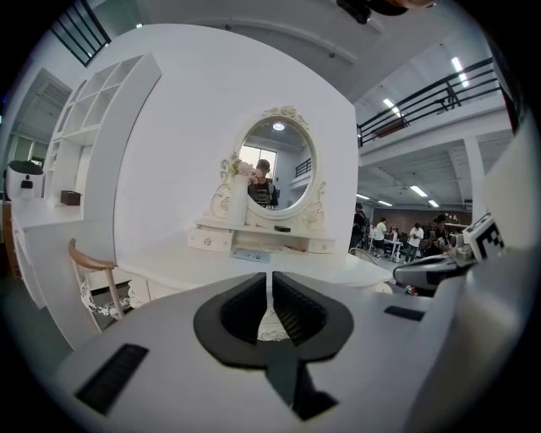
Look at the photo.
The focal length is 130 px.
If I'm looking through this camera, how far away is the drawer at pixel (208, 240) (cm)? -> About 43.5 cm from the camera.
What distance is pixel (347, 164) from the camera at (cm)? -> 82.0 cm from the camera.
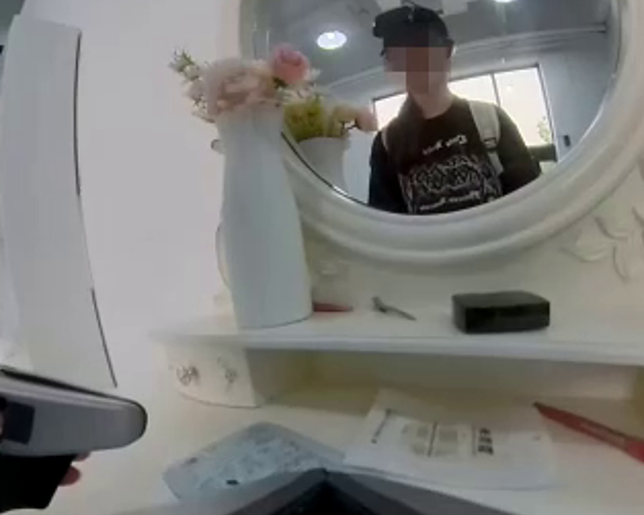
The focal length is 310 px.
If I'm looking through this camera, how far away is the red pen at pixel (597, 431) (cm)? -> About 16.1 cm from the camera.
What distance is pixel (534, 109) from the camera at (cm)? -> 317.1 cm from the camera.
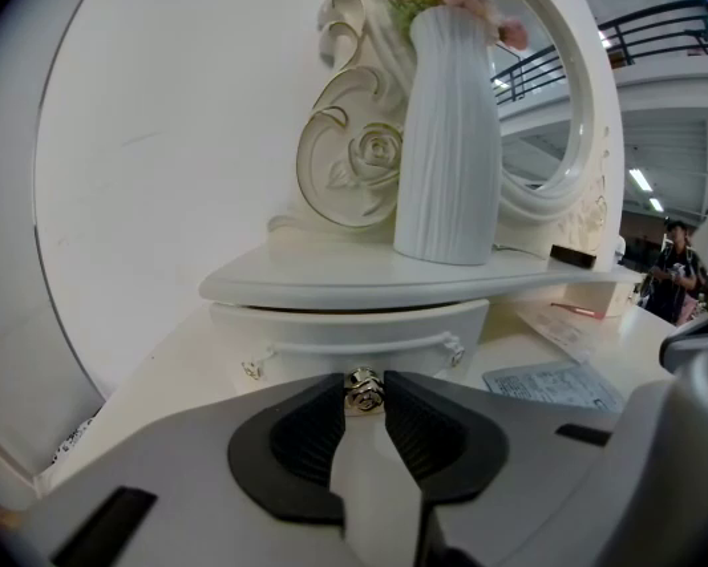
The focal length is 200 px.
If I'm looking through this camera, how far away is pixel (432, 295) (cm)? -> About 10.1 cm from the camera.
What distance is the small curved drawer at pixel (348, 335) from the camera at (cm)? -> 10.1 cm from the camera.
